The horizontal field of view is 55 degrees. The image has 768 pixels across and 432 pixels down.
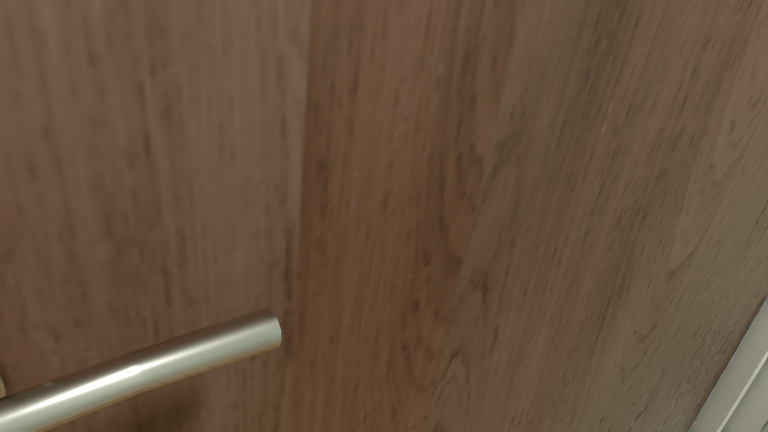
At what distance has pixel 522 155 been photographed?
0.400 m

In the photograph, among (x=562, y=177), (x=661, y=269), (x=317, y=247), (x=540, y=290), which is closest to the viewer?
(x=317, y=247)

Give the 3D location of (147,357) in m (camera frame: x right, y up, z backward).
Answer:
(-0.081, -0.049, -0.251)

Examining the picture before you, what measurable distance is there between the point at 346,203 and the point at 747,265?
496mm

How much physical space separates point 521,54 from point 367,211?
4.19 inches

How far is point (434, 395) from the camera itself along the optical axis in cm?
50.4

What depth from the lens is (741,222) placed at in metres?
0.619

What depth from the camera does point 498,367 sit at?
531 mm

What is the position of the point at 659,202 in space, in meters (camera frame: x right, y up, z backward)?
(0.195, 0.010, -0.518)

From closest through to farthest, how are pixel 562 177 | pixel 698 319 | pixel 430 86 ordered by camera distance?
pixel 430 86
pixel 562 177
pixel 698 319

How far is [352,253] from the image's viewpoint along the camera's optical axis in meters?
0.371

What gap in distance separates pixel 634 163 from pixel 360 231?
0.206 m

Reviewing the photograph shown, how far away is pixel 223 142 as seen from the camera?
29.0 cm

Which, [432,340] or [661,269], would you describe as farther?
[661,269]

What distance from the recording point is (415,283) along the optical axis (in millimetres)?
415

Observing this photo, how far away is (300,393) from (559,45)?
23.6 centimetres

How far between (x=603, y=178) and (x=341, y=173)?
201mm

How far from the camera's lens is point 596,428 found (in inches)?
28.44

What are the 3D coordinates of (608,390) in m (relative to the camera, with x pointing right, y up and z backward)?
(0.209, -0.162, -0.679)

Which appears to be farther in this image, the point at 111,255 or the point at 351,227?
the point at 351,227

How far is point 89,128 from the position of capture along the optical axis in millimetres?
256

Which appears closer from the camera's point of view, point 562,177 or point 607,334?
point 562,177

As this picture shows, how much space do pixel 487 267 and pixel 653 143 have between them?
13.5 cm
